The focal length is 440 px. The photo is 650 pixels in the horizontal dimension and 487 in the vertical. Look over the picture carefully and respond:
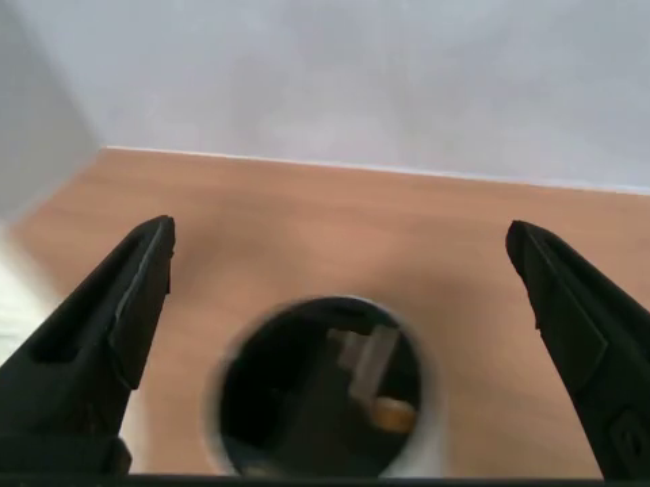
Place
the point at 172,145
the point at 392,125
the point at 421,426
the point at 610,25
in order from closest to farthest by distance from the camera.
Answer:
1. the point at 421,426
2. the point at 610,25
3. the point at 392,125
4. the point at 172,145

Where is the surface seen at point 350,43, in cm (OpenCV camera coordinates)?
(3.4, -27.8, 61.5)

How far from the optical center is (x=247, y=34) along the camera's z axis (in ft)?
2.219

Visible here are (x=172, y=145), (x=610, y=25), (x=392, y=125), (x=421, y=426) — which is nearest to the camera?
(x=421, y=426)

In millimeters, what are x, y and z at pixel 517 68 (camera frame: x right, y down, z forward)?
(235, -214, 543)

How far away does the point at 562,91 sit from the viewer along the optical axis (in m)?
0.541

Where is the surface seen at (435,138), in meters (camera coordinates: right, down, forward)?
(0.165, -0.157, 0.666)

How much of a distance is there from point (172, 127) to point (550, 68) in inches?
27.64

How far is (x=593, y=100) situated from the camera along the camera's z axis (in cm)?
53.4

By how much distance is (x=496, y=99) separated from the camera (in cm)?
58.2

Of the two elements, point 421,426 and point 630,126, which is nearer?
point 421,426

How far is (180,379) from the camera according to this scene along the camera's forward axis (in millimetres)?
557

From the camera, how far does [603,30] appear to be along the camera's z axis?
1.574 ft

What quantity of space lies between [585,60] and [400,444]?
481 mm

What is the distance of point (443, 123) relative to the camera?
0.641 m

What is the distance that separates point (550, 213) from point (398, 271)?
222 millimetres

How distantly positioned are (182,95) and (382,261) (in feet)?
1.681

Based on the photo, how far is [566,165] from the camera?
603 millimetres

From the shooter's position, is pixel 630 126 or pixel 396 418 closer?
pixel 396 418

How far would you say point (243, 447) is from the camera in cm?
27.5

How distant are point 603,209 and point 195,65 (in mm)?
673

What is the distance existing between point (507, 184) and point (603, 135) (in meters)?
0.136
